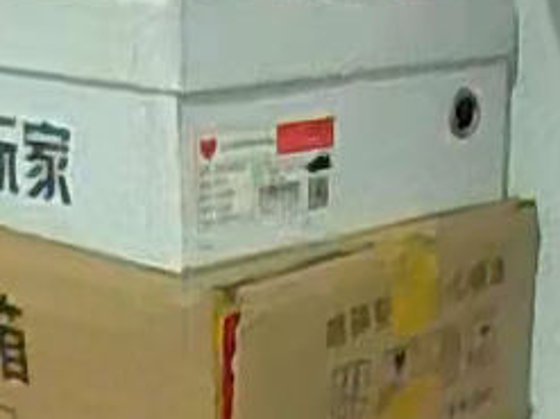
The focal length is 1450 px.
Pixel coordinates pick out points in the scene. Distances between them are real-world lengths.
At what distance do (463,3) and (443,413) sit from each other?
0.672ft

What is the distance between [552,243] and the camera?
82.7cm

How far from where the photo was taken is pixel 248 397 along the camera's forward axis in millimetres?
625

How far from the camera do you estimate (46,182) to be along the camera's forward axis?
66.4 centimetres

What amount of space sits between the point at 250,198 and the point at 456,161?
14.5 centimetres

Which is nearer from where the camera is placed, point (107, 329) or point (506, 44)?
point (107, 329)

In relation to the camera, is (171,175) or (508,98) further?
(508,98)

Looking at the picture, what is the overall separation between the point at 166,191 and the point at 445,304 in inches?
6.21

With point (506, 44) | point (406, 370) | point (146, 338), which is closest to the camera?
point (146, 338)

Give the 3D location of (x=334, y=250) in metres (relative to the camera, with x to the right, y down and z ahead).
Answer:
(0.025, 0.018, 0.657)

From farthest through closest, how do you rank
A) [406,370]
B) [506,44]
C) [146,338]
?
1. [506,44]
2. [406,370]
3. [146,338]

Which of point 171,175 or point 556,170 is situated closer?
point 171,175

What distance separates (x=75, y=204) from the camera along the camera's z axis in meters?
0.662

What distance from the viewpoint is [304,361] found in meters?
0.621

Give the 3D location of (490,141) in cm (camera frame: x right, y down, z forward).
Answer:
(11.1, -3.6, 76.6)

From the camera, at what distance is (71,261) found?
0.642 meters

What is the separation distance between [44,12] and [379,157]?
0.173m

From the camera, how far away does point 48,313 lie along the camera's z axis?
645 mm

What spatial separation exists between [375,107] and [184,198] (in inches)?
4.32

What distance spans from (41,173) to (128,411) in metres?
0.115

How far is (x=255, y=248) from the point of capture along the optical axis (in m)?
0.635

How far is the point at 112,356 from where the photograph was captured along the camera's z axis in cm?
62.9

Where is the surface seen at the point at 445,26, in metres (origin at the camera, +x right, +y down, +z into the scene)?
(0.082, -0.091, 0.719)
